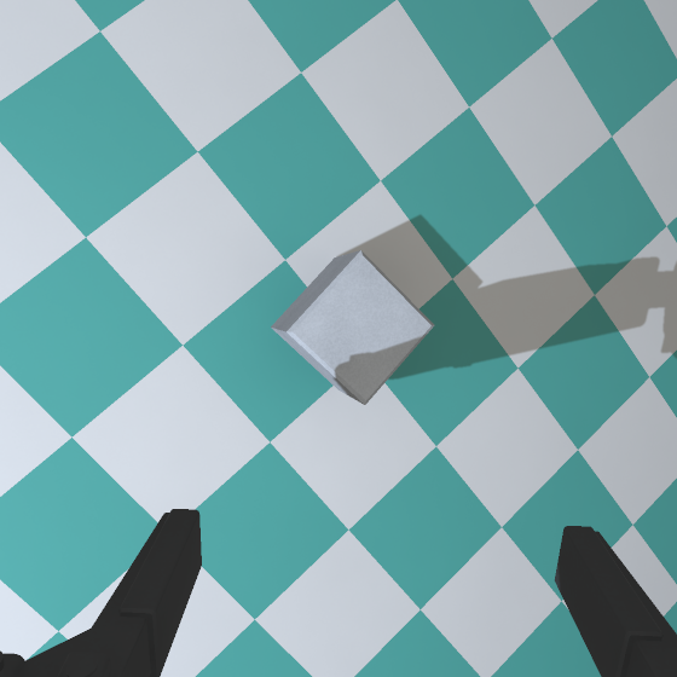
**Report the depth value at the spot at pixel (624, 450). In millimeters, please.**
268 mm

**Report the distance the cube at pixel (353, 325) lies ahead of the fingertips along the gripper's heading. In millimeters, please.**
69 mm

**The spot at pixel (158, 13): still ahead of the fingertips after they advance 52 mm in the direction they face?**
yes

**The spot at pixel (624, 450) — left of the gripper or not?**
no

